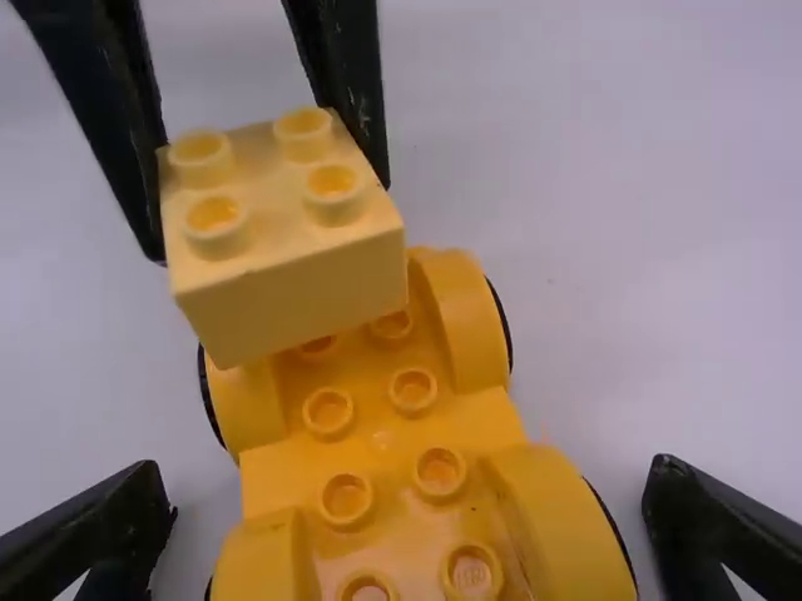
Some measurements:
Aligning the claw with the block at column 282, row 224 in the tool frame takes 1.8 centimeters left and 5.3 centimeters up.
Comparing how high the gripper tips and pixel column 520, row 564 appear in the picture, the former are higher.
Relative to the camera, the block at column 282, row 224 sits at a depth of 6.9 centimeters.
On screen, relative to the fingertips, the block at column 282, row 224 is higher.
